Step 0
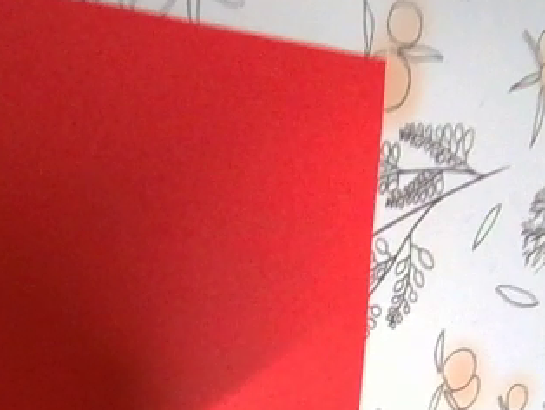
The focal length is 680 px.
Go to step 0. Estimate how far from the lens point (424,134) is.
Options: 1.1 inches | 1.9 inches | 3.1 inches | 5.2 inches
5.2 inches
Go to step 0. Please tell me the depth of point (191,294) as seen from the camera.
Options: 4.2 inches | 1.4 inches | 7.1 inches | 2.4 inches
4.2 inches
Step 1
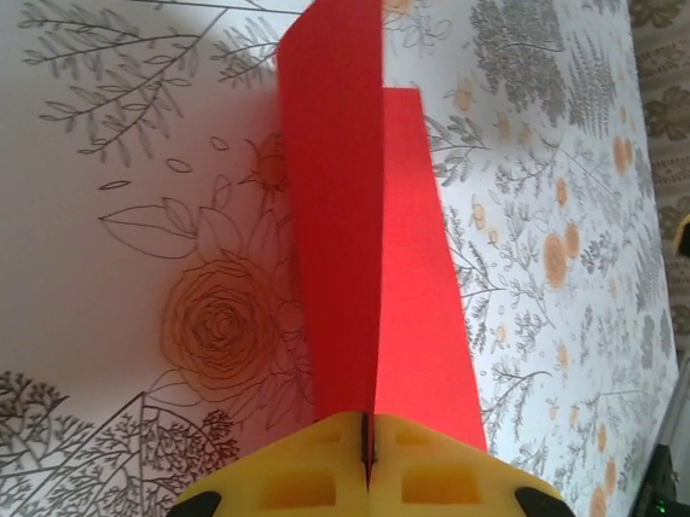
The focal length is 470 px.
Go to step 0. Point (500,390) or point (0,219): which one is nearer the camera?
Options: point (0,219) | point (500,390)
point (0,219)
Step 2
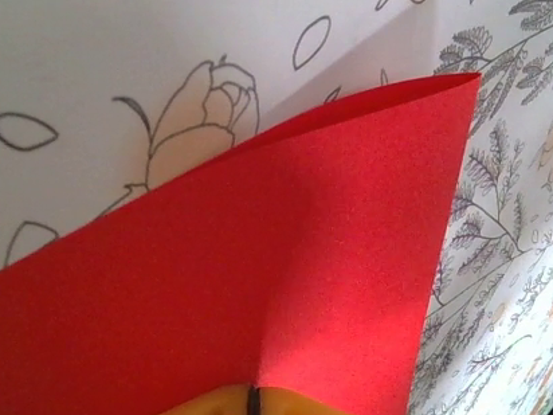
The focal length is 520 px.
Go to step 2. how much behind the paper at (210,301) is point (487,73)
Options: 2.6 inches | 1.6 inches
1.6 inches
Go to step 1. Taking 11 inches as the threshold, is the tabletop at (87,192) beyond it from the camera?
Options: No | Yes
No
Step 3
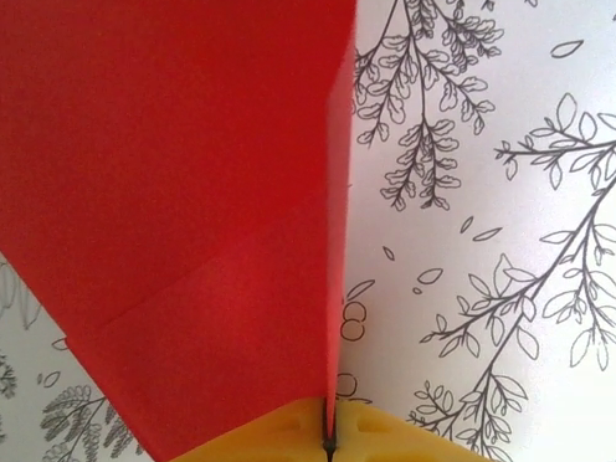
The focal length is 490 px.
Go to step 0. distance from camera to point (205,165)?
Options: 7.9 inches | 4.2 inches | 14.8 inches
4.2 inches
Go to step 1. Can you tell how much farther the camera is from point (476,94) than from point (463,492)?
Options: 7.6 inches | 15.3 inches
7.6 inches
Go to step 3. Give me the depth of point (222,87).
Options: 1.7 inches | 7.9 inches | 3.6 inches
3.6 inches
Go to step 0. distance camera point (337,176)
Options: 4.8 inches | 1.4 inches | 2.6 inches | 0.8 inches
4.8 inches
